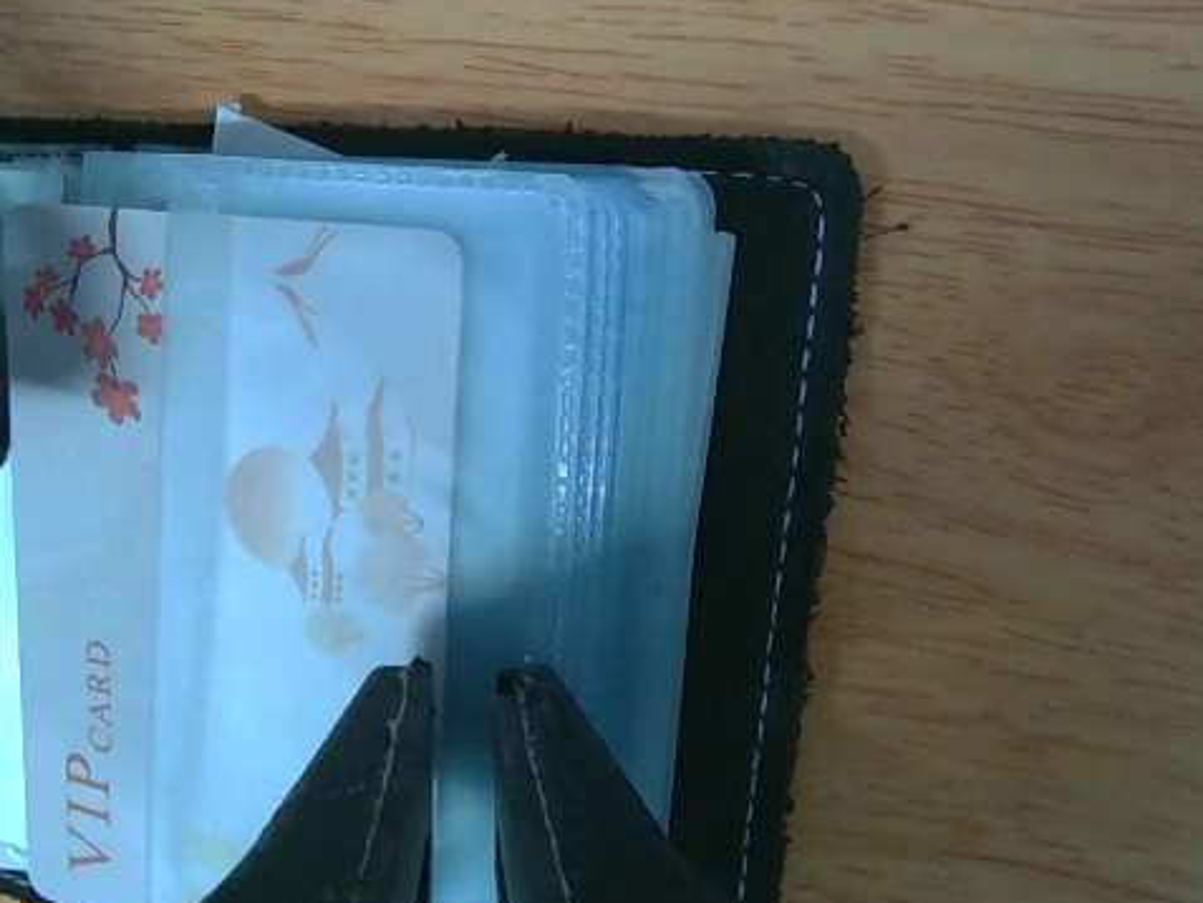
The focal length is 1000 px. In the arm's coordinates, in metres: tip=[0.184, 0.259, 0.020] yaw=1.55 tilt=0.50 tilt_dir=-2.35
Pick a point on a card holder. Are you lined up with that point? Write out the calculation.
Card holder: pixel (785, 192)
Where the gripper would land: (464, 718)
Error right in the picture ≈ 0.027 m
Error up in the picture ≈ 0.050 m
Picture right, in the arm's axes = (cos(yaw), sin(yaw)) = (cos(1.55), sin(1.55)) = (0.021, 1.000)
Picture up, in the arm's axes = (-sin(yaw), cos(yaw)) = (-1.000, 0.021)
Move = error right × picture right + error up × picture up = 0.027 × (0.021, 1.000) + 0.050 × (-1.000, 0.021) = (-0.049, 0.028) m
Goal = tip + move = (0.184, 0.259) + (-0.049, 0.028) = (0.135, 0.287) m
Length of the move = √((-0.049)² + 0.028²) = 0.056 m
Lined up (within 0.02 m)? 0.056 ≥ 0.02, so no
